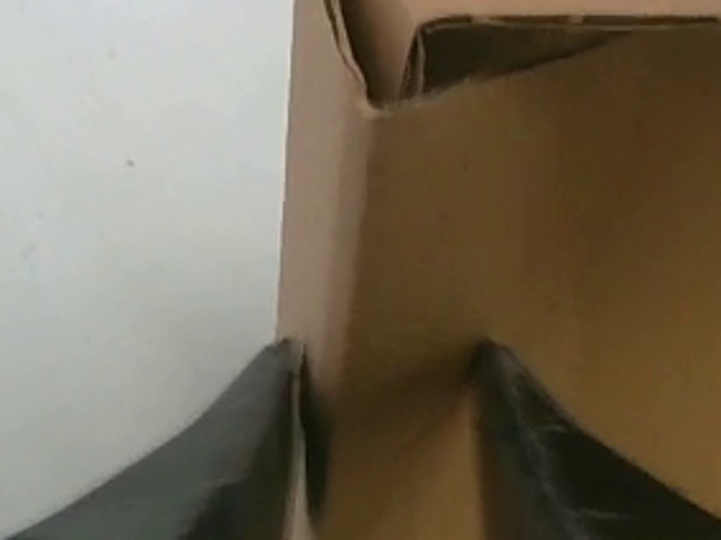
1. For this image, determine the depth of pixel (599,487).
Roughly 9.2 centimetres
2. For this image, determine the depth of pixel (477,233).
Roughly 12.9 centimetres
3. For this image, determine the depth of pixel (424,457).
Roughly 15.3 centimetres
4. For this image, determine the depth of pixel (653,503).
Roughly 8.8 centimetres
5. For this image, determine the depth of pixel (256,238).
Roughly 33.5 centimetres
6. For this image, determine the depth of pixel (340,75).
Roughly 11.9 centimetres
